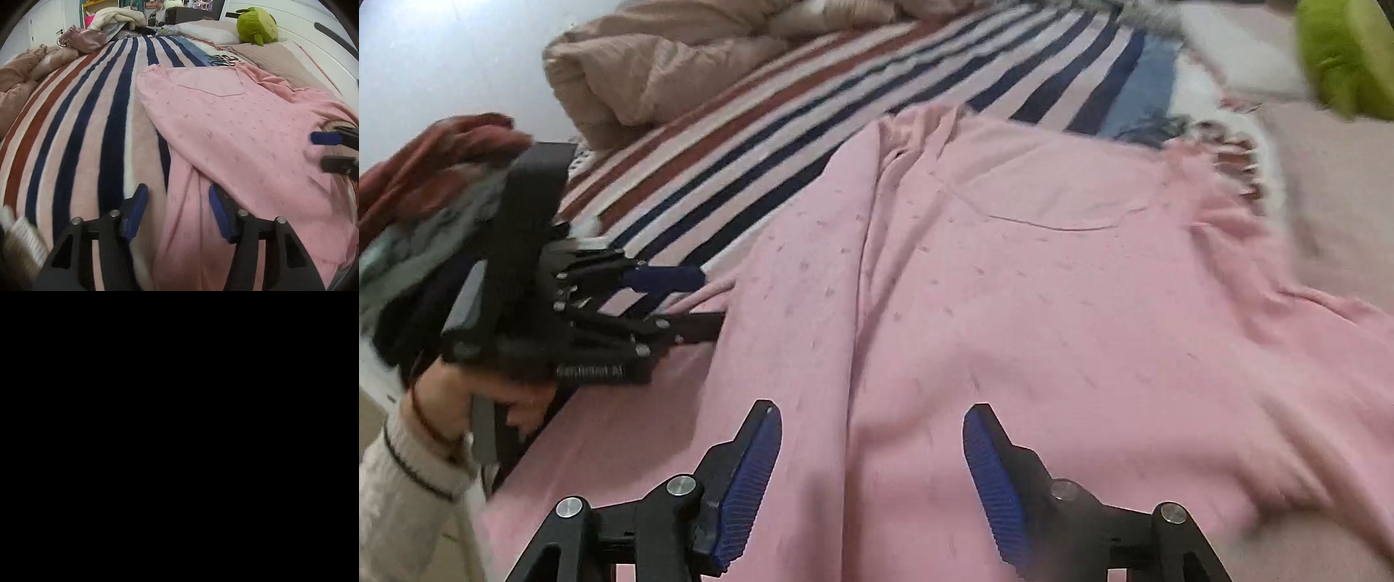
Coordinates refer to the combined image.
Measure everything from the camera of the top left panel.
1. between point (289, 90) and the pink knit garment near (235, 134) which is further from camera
point (289, 90)
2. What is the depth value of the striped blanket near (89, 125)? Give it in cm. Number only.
17
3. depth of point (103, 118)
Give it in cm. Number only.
18
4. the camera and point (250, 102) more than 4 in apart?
yes
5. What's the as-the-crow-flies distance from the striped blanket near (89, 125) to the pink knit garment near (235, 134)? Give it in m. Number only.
0.21
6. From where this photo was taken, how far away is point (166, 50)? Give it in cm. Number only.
42
